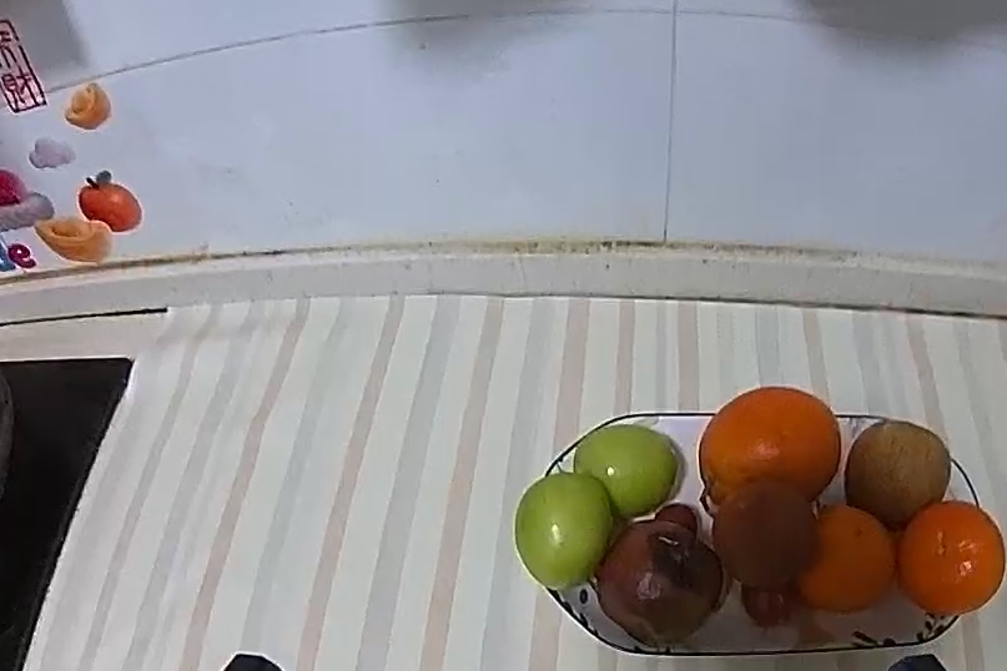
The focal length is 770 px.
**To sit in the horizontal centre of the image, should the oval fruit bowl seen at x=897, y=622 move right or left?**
Left

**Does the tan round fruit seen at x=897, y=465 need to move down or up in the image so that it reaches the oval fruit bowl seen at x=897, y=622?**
Down

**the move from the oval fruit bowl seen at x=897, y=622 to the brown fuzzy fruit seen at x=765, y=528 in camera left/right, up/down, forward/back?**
Left 9 cm, then up 6 cm, then back 3 cm

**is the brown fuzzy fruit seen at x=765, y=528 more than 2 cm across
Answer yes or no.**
Yes

